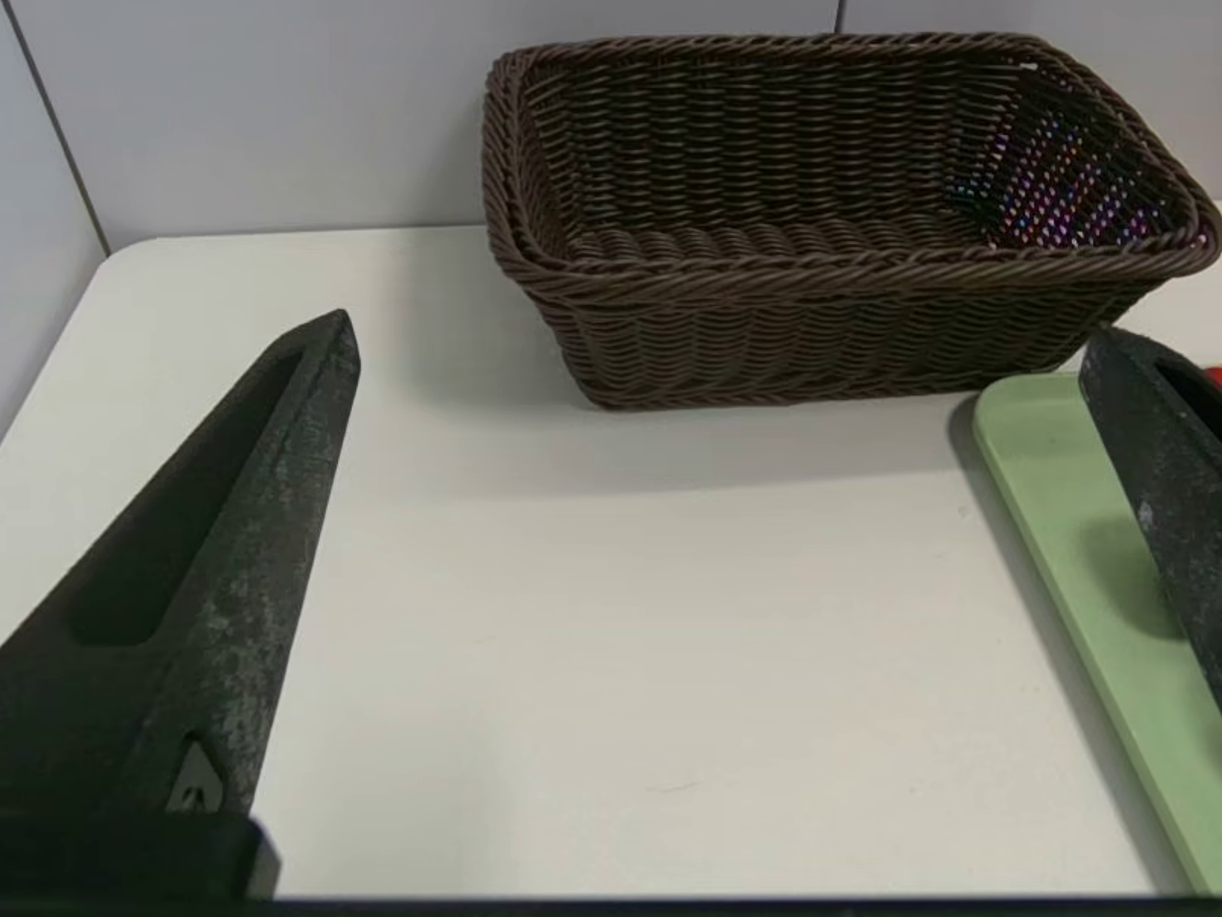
Prompt: What's the end-to-end length of the dark brown basket at (842, 214)?
Response: 290 mm.

